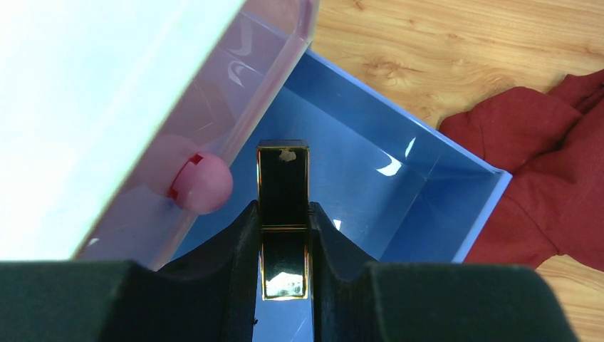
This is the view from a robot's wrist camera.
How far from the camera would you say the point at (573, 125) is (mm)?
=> 285 mm
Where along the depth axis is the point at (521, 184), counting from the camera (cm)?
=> 27.8 cm
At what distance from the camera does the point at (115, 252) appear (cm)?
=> 7.7 cm
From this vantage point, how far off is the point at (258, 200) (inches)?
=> 5.4 in
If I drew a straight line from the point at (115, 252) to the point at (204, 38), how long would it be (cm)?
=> 5.8 cm
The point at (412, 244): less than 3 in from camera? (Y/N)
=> N
